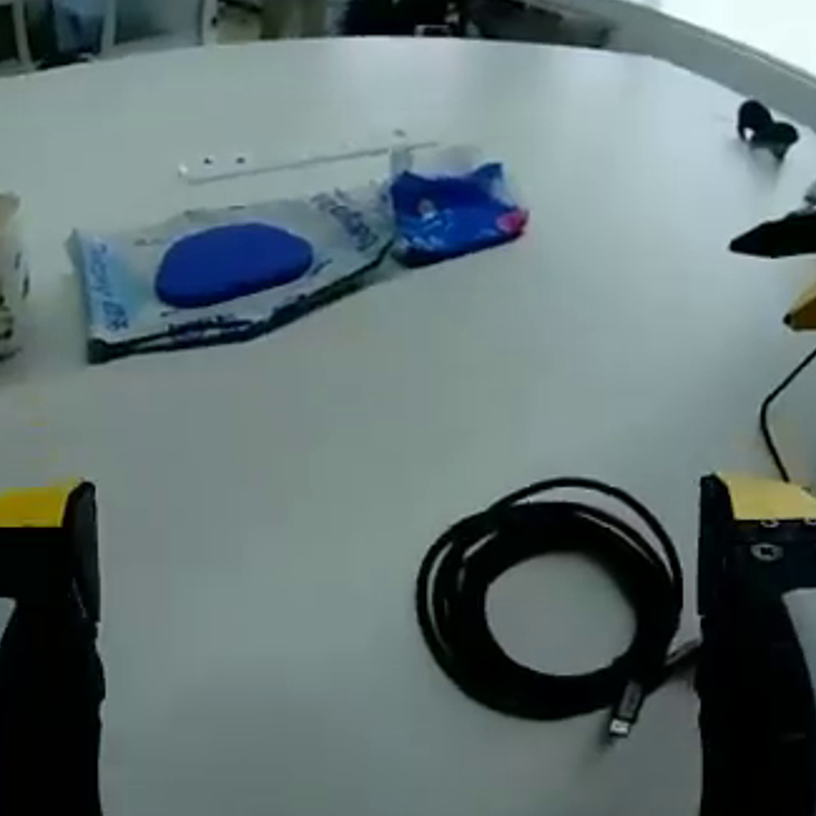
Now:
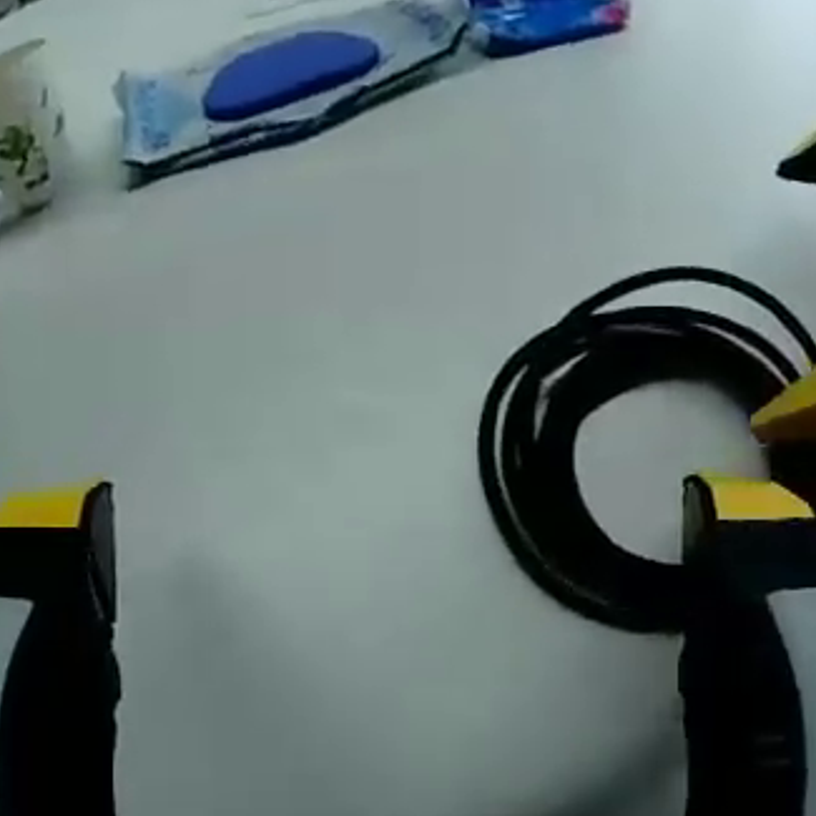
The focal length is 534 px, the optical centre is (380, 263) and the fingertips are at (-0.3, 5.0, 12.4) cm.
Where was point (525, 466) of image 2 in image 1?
[451, 613]
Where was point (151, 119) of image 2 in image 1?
[108, 290]
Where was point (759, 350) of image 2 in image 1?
[635, 542]
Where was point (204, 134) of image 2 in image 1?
[161, 321]
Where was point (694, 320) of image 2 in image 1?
[580, 511]
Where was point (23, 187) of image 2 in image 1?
out of view
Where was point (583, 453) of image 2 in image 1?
[492, 603]
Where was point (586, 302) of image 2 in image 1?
[496, 503]
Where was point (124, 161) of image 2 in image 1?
[88, 337]
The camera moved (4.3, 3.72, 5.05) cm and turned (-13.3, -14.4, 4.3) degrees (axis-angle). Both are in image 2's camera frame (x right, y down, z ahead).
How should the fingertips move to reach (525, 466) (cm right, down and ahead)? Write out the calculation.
Match in image 1: (451, 613)
Lens distortion: too large to triangulate
Depth ≈ 14.0 cm
Right of the camera ≈ 4.1 cm
Down from the camera ≈ 5.8 cm
From the fingertips = (right, down, depth) − fingertips = (4.1, 5.8, 14.0) − (-0.3, 5.0, 12.4) = (4.4, 0.8, 1.6) cm
Is that point where the fingertips would close? no
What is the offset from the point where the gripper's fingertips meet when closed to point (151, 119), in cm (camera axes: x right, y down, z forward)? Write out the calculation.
Match in image 1: (108, 290)
Lens distortion: noticeable, but triangulation still works here
Corrected for the turn = (108, 290) rotated by (13.3, 14.4, -4.3) degrees = (257, 182)
Shift in x = 257 − 151 = 106 px
Pixels from centre = 257 − 380 = -123 px
Depth = (focal length × move right − pixels from centre × move ahead) / shift = (534 × 4.3 − (-123) × 5.05) / 106 = (2296.2 − (-621.15)) / 106 = 2917.35 / 106 = 27.5 cm
Right of the camera ≈ -13.0 cm
Down from the camera ≈ -8.2 cm
From the fingertips = (right, down, depth) − fingertips = (-13.0, -8.2, 27.5) − (-0.3, 5.0, 12.4) = (-12.7, -13.2, 15.1) cm
Is that point where the fingertips would close? no
